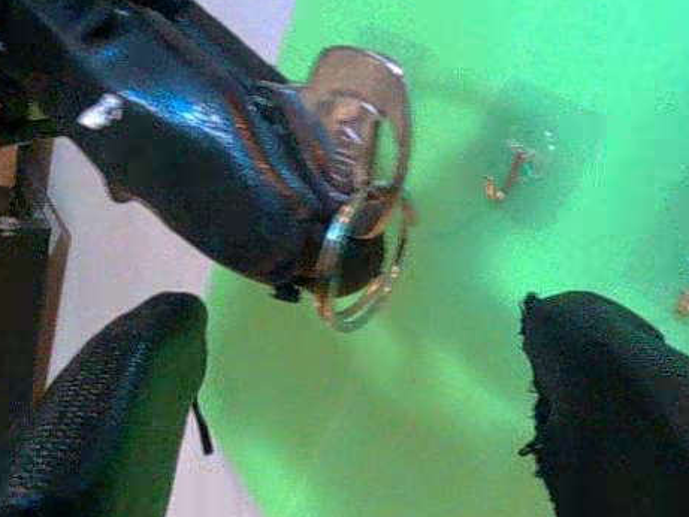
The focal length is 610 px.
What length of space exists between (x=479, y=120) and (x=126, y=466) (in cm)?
24.3

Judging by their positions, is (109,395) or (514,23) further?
(514,23)

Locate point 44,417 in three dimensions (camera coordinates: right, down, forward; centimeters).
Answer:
(-3.3, 1.7, 6.4)

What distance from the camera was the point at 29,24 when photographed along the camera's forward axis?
0.095 meters

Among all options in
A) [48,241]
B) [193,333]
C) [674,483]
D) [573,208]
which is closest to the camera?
[674,483]

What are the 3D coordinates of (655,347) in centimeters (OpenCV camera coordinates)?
(4.0, 1.2, 8.0)

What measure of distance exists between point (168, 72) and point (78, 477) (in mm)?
58

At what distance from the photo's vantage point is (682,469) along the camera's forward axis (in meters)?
0.066

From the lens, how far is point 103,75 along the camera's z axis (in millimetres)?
89

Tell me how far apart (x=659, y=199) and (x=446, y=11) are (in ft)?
0.437

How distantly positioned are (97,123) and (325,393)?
291 mm

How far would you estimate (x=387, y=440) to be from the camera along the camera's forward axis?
32.6 cm

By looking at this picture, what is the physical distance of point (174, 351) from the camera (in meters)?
0.087

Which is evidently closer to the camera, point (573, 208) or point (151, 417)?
point (151, 417)

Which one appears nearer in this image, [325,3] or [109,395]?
[109,395]

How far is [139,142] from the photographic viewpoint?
0.090 meters

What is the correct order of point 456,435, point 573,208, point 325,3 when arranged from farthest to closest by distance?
point 325,3, point 456,435, point 573,208

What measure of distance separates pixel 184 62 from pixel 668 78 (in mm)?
195

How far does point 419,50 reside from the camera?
11.81 inches

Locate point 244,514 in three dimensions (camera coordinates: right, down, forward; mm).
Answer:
(-74, 188, 438)

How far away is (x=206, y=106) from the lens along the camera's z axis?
0.279ft

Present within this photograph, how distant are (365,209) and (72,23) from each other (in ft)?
0.182

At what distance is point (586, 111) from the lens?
24.2cm
